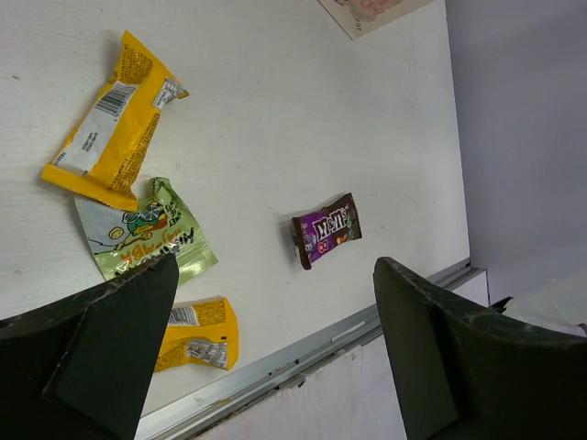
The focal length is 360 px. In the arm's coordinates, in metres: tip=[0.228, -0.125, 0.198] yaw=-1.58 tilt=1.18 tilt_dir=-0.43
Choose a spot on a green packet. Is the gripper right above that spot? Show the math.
Green packet: pixel (125, 238)
Spot straight below the gripper: (118, 264)
Offset right in the image ≈ 0.001 m
Offset up in the image ≈ 0.019 m
Image right, in the arm's axes = (cos(yaw), sin(yaw)) = (cos(-1.58), sin(-1.58)) = (-0.009, -1.000)
Image up, in the arm's axes = (-sin(yaw), cos(yaw)) = (1.000, -0.009)
Move = offset right × image right + offset up × image up = 0.001 × (-0.009, -1.000) + 0.019 × (1.000, -0.009) = (0.019, -0.001) m
Goal = tip + move = (0.228, -0.125) + (0.019, -0.001) = (0.247, -0.126) m
Distance to move = √(0.019² + (-0.001)²) = 0.019 m
Lined up (within 0.02 m)? 0.019 < 0.02, so yes
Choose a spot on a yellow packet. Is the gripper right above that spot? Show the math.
Yellow packet: pixel (96, 164)
Spot straight below the gripper: (118, 264)
Offset right in the image ≈ -0.025 m
Offset up in the image ≈ 0.071 m
Image right, in the arm's axes = (cos(yaw), sin(yaw)) = (cos(-1.58), sin(-1.58)) = (-0.009, -1.000)
Image up, in the arm's axes = (-sin(yaw), cos(yaw)) = (1.000, -0.009)
Move = offset right × image right + offset up × image up = -0.025 × (-0.009, -1.000) + 0.071 × (1.000, -0.009) = (0.071, 0.024) m
Goal = tip + move = (0.228, -0.125) + (0.071, 0.024) = (0.299, -0.101) m
Distance to move = √(0.071² + 0.024²) = 0.075 m
Lined up (within 0.02 m)? 0.075 ≥ 0.02, so no
